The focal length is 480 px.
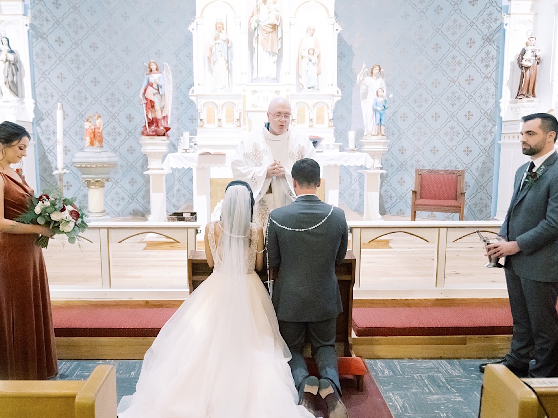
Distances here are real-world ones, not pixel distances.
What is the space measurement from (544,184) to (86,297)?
11.9ft

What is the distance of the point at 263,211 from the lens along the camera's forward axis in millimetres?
4010

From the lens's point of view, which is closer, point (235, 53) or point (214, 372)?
point (214, 372)

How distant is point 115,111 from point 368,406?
8019 mm

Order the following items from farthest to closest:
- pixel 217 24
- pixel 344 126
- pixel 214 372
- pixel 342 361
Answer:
pixel 344 126, pixel 217 24, pixel 342 361, pixel 214 372

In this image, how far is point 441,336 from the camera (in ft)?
12.2

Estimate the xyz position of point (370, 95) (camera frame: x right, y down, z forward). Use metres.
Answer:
(1.59, -1.98, 8.35)

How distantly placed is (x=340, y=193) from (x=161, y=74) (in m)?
4.24

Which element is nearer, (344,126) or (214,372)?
(214,372)

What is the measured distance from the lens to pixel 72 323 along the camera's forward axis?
3.70m

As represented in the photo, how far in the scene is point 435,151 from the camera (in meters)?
9.41

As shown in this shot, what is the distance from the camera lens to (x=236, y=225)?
9.07 feet

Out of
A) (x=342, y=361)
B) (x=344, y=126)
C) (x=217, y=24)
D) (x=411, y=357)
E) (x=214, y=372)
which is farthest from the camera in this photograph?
(x=344, y=126)

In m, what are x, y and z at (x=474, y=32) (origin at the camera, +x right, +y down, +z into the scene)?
(3.64, -3.30, 8.95)

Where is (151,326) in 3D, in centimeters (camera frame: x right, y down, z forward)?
(-99, 91, 368)

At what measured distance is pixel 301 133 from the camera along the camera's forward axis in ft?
13.7

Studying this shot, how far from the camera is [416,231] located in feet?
13.8

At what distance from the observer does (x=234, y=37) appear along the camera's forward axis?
830 cm

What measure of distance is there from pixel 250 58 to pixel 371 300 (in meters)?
5.58

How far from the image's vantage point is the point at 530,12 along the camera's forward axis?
28.3 feet

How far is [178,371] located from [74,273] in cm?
341

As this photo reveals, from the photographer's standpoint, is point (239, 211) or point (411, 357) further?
point (411, 357)

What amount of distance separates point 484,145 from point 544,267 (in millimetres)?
6886
